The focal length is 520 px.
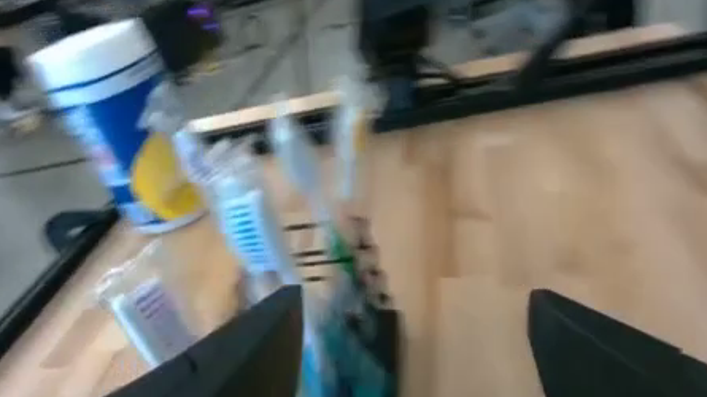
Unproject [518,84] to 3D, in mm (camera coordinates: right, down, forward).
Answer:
(195, -133, 604)

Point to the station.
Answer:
(326, 324)

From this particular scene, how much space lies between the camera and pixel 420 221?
1.566 ft

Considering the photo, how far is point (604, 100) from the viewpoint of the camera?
0.560 metres

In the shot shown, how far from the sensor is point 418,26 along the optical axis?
0.566m

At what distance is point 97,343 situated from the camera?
460 mm

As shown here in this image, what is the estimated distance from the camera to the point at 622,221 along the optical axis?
0.398 meters

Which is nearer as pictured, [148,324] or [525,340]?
[148,324]

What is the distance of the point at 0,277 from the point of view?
2.269 metres

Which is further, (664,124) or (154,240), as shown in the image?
(154,240)

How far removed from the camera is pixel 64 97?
50.8 centimetres

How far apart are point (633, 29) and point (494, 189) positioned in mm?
391

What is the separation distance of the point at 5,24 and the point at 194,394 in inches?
173.01

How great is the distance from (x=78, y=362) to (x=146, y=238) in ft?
0.583

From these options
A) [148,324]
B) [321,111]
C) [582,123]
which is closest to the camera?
[148,324]

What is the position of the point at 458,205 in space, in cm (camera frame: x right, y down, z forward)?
(9.8, 0.7, 47.9)

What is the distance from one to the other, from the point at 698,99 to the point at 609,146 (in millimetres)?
116

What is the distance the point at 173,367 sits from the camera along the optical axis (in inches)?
2.75
